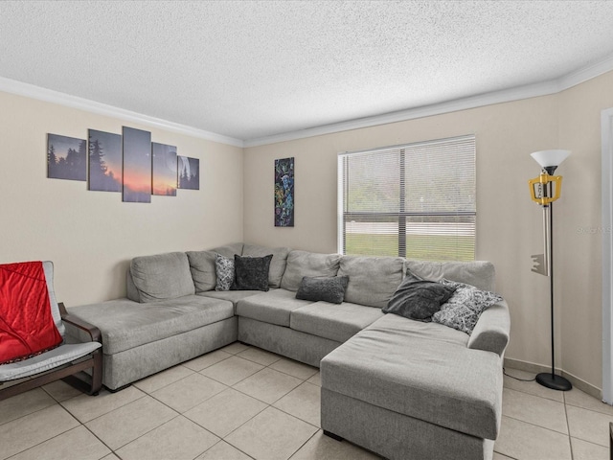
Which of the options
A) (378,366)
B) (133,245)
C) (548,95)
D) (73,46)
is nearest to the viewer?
(378,366)

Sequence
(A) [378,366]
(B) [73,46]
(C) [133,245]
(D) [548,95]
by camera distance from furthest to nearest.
1. (C) [133,245]
2. (D) [548,95]
3. (B) [73,46]
4. (A) [378,366]

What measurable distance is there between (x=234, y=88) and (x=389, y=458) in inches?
122

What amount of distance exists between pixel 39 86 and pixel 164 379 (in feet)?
9.56

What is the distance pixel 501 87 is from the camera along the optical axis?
2.99 metres

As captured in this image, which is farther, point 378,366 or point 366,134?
point 366,134

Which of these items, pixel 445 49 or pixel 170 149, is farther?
pixel 170 149

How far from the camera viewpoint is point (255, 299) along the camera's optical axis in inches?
142

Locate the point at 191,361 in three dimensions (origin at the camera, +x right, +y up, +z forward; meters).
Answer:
(-1.15, -1.31, 3.23)

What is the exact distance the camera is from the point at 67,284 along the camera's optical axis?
10.7ft

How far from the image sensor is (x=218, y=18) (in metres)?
1.98

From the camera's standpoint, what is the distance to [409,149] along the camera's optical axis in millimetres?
3662

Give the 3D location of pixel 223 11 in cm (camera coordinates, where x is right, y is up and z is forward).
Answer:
(-48, 128, 190)

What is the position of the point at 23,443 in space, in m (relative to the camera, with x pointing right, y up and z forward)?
(-1.75, -1.32, 2.01)

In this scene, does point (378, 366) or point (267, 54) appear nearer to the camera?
point (378, 366)

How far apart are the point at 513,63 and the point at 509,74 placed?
0.65 ft

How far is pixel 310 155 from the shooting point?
175 inches

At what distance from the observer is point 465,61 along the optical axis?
2498mm

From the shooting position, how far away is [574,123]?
2732 mm

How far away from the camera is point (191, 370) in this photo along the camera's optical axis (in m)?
3.04

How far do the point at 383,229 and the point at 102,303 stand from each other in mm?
3171

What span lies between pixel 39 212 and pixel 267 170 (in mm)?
2770

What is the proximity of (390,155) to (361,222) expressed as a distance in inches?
34.3
